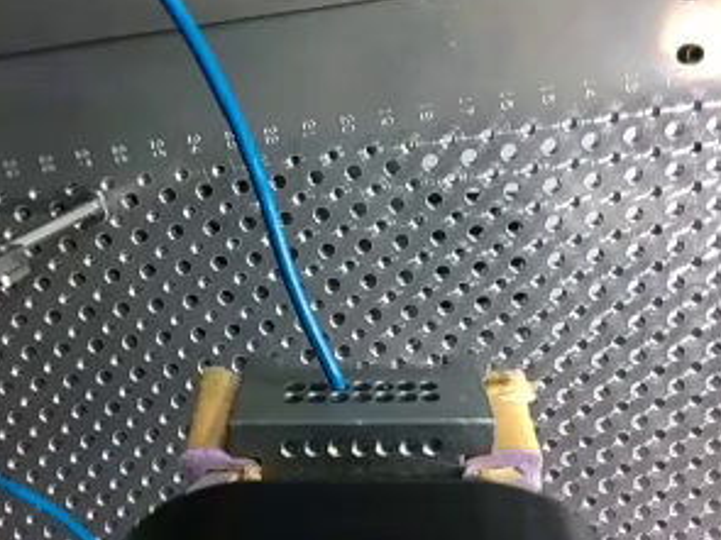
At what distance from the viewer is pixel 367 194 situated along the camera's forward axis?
15.11 inches

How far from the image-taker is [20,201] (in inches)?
15.55

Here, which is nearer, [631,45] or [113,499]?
[631,45]

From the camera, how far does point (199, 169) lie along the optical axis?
385 millimetres

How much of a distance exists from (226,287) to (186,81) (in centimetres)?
10.9

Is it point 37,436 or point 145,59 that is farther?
point 37,436

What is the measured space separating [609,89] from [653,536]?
26.1cm

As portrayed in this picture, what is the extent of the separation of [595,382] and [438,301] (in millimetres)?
99

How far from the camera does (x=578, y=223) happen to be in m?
0.38

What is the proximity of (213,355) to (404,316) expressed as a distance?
0.362ft

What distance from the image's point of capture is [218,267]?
40.2cm

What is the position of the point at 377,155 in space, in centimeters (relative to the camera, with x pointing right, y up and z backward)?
(0.9, 5.9, -37.8)

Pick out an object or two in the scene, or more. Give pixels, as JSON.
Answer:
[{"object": "thin blue cable", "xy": [257, 172]}, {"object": "dark connector block", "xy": [360, 438]}]

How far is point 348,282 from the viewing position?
15.68 inches

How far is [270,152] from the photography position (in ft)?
1.25

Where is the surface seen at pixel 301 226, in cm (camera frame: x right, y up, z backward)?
(-3.1, 2.3, -39.0)

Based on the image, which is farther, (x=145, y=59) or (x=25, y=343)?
(x=25, y=343)

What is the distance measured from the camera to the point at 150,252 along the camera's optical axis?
399 millimetres
